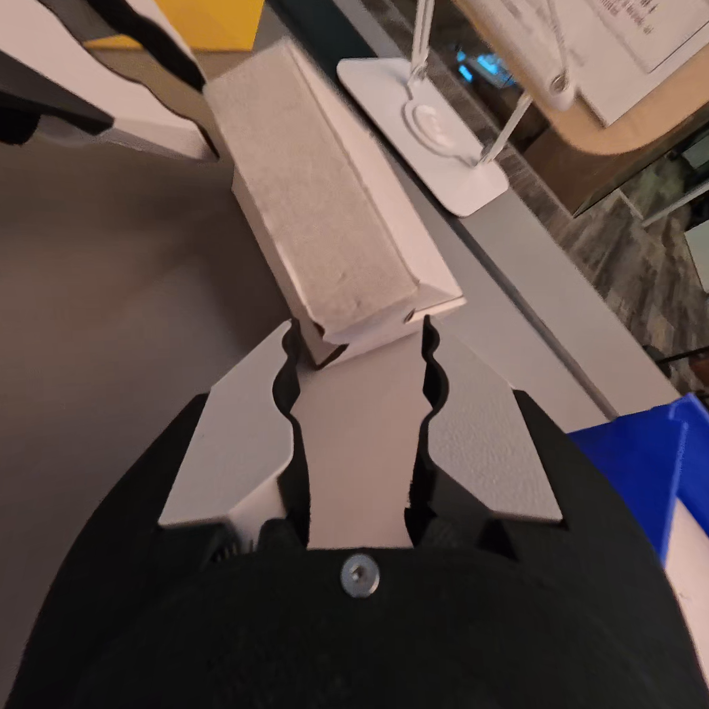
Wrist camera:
In terms of distance to the camera, which is greater: the spot at pixel 682,68 or the box at 313,195? The spot at pixel 682,68
Can you tell me which is farther away, the printed sheet at 632,7 or the blue bin at 691,485? The blue bin
Which sits closer to the camera, the spot at pixel 484,2 or the spot at pixel 335,338, in this frame? The spot at pixel 335,338
For the spot at pixel 640,247 and the spot at pixel 49,482, whose distance to the camera is larger? The spot at pixel 640,247
Which is closest to the camera between the spot at pixel 376,9 and the spot at pixel 235,290? The spot at pixel 235,290
